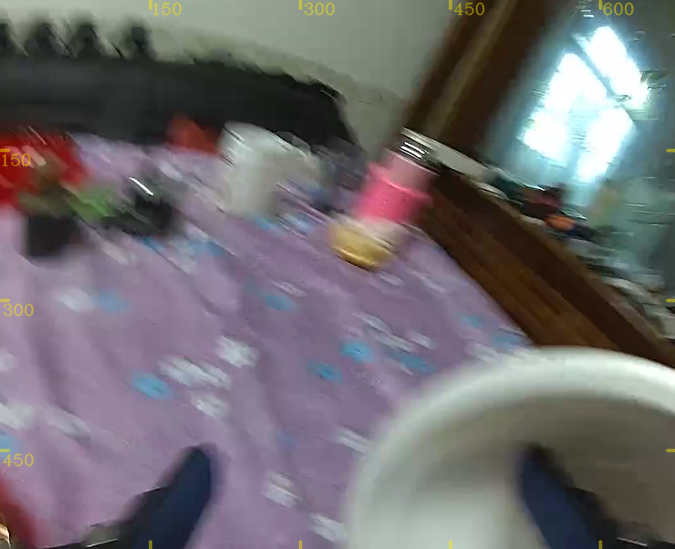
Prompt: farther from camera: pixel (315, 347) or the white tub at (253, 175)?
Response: white tub at (253, 175)

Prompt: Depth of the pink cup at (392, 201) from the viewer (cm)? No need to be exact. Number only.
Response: 57

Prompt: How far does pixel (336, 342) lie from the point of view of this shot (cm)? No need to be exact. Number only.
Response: 37

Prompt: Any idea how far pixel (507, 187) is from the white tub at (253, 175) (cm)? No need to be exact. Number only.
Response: 105

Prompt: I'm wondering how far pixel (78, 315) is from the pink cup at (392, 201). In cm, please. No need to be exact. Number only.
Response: 43

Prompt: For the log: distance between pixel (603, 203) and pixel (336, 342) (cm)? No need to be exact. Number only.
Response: 115

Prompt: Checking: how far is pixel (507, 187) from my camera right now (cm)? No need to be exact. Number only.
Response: 127

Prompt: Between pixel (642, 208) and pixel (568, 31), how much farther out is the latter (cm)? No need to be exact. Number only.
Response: 23

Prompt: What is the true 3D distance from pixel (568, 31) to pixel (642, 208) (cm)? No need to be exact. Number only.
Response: 81

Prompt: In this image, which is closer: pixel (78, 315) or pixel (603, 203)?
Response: pixel (78, 315)

